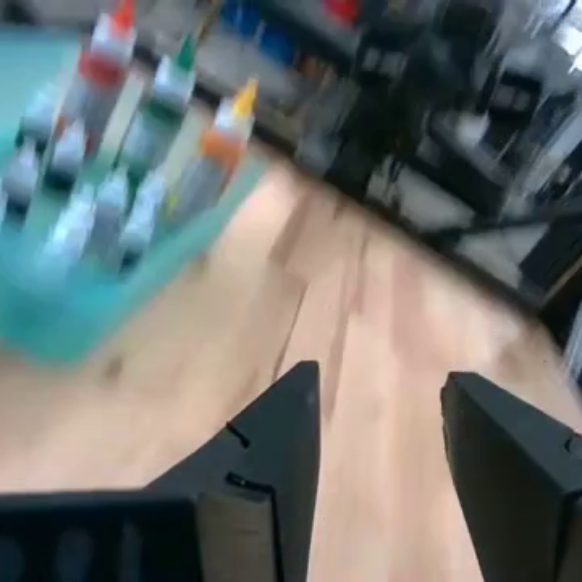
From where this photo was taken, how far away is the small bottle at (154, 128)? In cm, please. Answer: 38.8 cm.
